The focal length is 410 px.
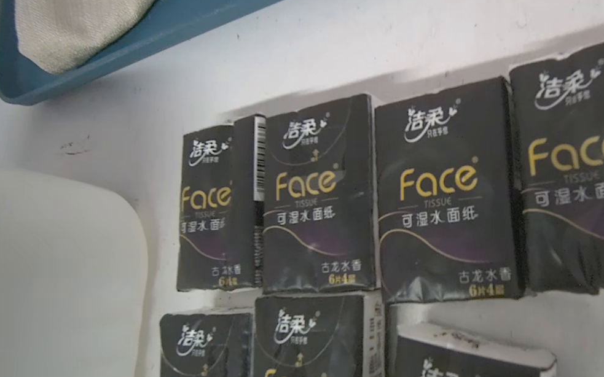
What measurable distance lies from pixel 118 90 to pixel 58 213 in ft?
0.298

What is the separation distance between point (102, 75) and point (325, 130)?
167mm

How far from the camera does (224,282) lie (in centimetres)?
16.8

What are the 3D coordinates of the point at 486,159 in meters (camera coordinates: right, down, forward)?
(0.053, -0.008, 0.110)

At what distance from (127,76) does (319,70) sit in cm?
13.0

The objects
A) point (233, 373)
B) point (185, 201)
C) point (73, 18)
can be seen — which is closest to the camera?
point (233, 373)

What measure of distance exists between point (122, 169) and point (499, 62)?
0.670 ft

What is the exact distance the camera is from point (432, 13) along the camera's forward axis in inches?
5.86

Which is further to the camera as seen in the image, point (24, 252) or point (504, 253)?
point (24, 252)

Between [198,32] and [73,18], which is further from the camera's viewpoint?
[73,18]

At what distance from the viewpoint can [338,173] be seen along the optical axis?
0.462 ft

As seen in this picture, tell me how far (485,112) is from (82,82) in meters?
0.237

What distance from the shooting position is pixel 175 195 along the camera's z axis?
0.227 metres

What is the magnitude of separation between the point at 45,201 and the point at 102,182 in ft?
0.220

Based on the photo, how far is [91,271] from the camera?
0.205 m

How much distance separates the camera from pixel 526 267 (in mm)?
103

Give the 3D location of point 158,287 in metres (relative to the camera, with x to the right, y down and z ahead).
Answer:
(-0.063, 0.044, 0.226)

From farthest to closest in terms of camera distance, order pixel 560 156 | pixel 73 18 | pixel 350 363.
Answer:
pixel 73 18 > pixel 350 363 > pixel 560 156

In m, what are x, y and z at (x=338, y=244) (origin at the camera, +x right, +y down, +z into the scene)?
(0.013, 0.017, 0.138)

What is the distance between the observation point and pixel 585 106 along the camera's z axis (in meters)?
0.092

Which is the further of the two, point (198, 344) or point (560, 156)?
point (198, 344)

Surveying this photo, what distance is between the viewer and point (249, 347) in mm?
154

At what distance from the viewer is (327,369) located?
131 millimetres
